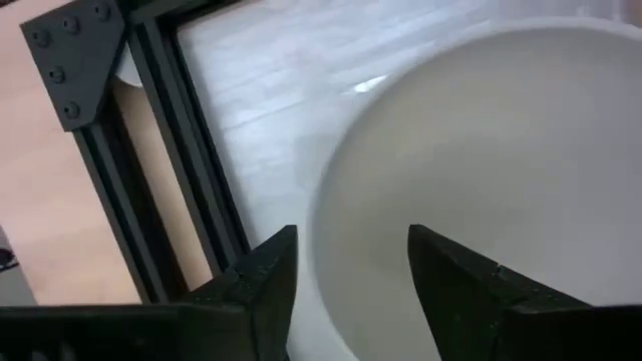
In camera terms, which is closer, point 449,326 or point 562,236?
point 449,326

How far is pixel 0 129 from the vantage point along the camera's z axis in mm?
230

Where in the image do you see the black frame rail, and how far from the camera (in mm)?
[191, 171], 193 mm

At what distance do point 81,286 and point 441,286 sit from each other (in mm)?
278

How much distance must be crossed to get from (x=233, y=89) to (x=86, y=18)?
3.48 inches

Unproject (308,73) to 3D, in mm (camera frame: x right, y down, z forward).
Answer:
(-9, -63, 188)

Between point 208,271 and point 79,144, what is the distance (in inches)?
4.36

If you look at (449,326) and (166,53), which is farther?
(166,53)

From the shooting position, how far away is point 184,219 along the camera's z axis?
8.50 inches

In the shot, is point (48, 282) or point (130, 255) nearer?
point (130, 255)

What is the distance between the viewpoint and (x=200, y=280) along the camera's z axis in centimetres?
22.3

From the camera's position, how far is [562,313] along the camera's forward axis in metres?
0.05

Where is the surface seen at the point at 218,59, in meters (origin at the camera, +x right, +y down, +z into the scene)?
(-0.064, -0.074, 0.195)

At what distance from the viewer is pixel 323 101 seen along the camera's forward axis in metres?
0.19

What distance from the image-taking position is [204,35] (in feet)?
0.64

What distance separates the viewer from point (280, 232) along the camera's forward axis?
10.1 centimetres

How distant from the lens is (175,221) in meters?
0.22

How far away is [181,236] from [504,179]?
0.667ft
